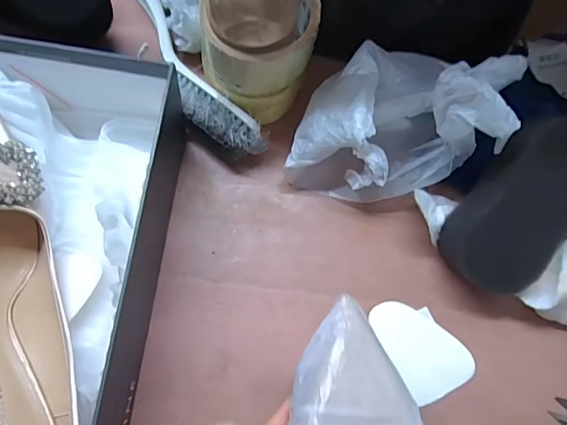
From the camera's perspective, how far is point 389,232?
37.0cm

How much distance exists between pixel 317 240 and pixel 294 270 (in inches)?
1.24

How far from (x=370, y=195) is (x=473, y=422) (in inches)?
7.48

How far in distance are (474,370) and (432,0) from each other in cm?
36.1

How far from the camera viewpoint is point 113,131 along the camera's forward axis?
0.335 metres

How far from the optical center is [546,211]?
0.323 meters

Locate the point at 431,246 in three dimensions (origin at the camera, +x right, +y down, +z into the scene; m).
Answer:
(0.117, 0.029, 0.366)

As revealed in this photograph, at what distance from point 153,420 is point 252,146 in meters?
0.218

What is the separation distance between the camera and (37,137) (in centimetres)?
29.9

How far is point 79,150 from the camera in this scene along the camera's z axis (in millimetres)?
339

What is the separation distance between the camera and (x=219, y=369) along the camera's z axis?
322 mm

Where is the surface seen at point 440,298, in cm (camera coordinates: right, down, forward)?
(12.3, 7.0, 36.1)

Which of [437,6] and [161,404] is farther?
[437,6]

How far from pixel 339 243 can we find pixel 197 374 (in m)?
0.152

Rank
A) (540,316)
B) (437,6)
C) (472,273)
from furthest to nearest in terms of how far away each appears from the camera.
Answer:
(437,6) → (540,316) → (472,273)

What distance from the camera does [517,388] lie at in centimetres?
34.7

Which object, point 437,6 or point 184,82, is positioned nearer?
point 184,82

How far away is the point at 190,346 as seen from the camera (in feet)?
1.063

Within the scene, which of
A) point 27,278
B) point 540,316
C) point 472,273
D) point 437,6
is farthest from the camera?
point 437,6

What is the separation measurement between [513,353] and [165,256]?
28.1cm

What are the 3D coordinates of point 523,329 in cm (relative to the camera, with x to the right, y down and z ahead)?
(18.6, 9.3, 35.9)

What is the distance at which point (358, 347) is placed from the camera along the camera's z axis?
258mm

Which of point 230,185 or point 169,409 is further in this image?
point 230,185
